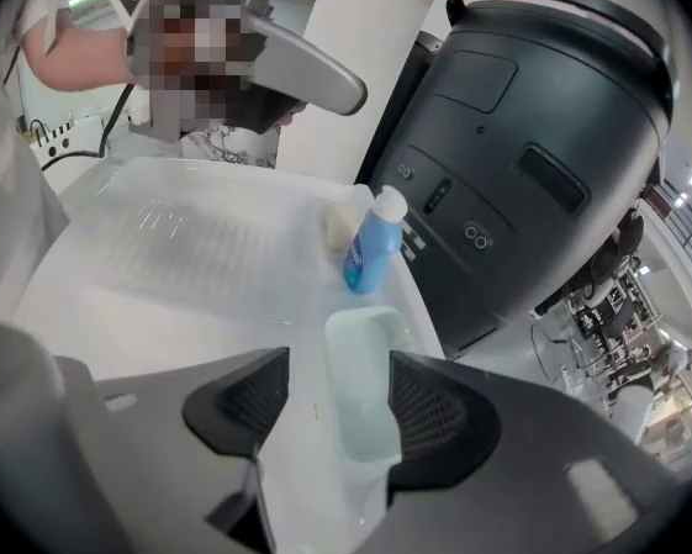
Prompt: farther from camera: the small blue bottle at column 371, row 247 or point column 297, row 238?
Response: Point column 297, row 238

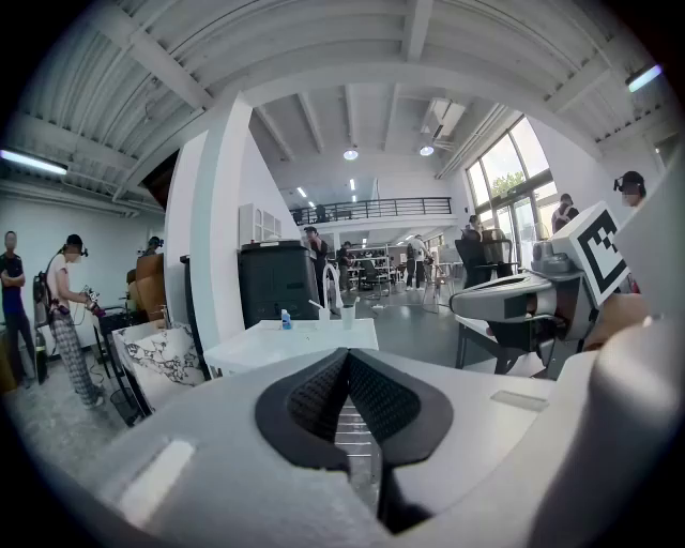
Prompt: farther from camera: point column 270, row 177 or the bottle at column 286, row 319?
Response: Point column 270, row 177

